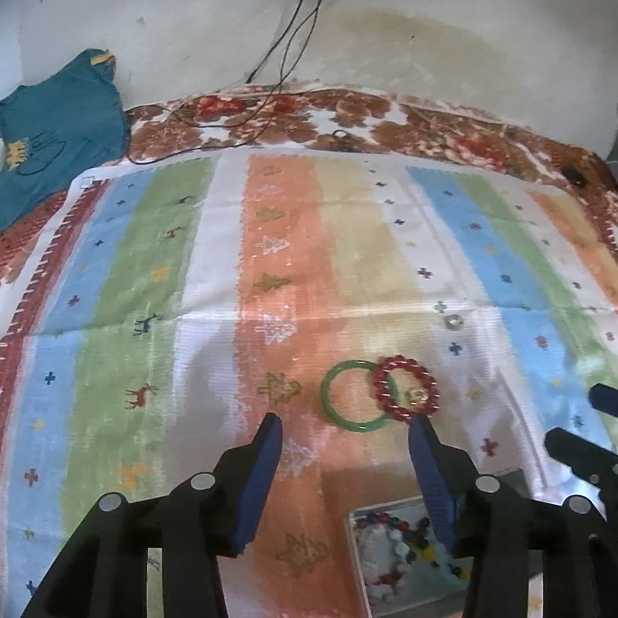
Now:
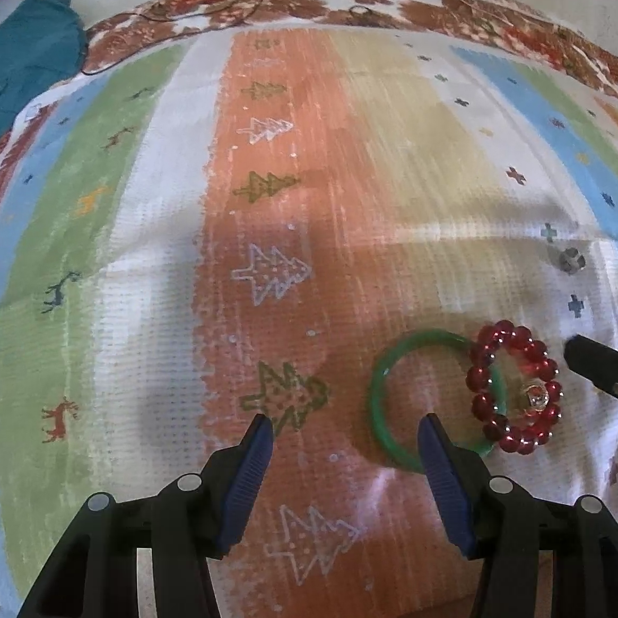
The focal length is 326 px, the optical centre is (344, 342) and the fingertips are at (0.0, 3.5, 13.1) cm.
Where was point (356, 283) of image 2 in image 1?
[318, 336]
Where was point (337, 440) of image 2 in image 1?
[305, 409]
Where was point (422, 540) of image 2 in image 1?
[352, 467]
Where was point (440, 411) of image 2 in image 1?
[361, 400]
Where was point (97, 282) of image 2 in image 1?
[176, 323]
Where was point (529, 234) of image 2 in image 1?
[425, 309]
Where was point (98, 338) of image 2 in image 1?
[177, 352]
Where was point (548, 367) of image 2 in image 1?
[428, 380]
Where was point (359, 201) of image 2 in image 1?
[324, 293]
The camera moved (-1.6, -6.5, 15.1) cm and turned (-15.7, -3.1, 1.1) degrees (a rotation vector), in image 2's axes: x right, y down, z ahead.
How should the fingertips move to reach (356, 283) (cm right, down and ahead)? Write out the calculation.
In image 1: (318, 336)
Lens distortion: small
Without the rotation = (318, 336) rotated by (15.7, 3.1, -1.1) degrees = (334, 244)
Disparity in y = 244 - 283 = -39 px
Pixels from centre = 244 - 342 = -98 px
Depth = (focal length × move down - pixels from centre × move ahead) / disparity = (326 × (-6.5) - (-98) × 15.1) / (-39) = (-2119 - (-1479.8)) / (-39) = -639.2 / (-39) = 16.4 cm
Right of the camera = (x - centre x) × depth / focal length = (356 - 344) × 16.4 / 326 = 0.6 cm
Down from the camera = (y - centre y) × depth / focal length = (283 - 342) × 16.4 / 326 = -3.0 cm
Offset = (right, down, depth) - fingertips = (0.6, -3.0, 16.4) - (0.0, 3.5, 13.1) = (0.6, -6.5, 3.3) cm
Would the fingertips close on that exact spot? no
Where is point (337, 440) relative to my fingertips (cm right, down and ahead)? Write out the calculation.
In image 1: (305, 409)
Lens distortion: small
Without the rotation = (305, 409) rotated by (15.7, 3.1, -1.1) degrees = (324, 319)
Disparity in y = 319 - 440 = -121 px
Pixels from centre = 319 - 342 = -23 px
Depth = (focal length × move down - pixels from centre × move ahead) / disparity = (326 × (-6.5) - (-23) × 15.1) / (-121) = (-2119 - (-347.3)) / (-121) = -1771.7 / (-121) = 14.6 cm
Right of the camera = (x - centre x) × depth / focal length = (337 - 344) × 14.6 / 326 = -0.3 cm
Down from the camera = (y - centre y) × depth / focal length = (440 - 342) × 14.6 / 326 = 4.4 cm
Offset = (right, down, depth) - fingertips = (-0.3, 4.4, 14.6) - (0.0, 3.5, 13.1) = (-0.3, 0.9, 1.5) cm
Would the fingertips close on that exact spot? maybe
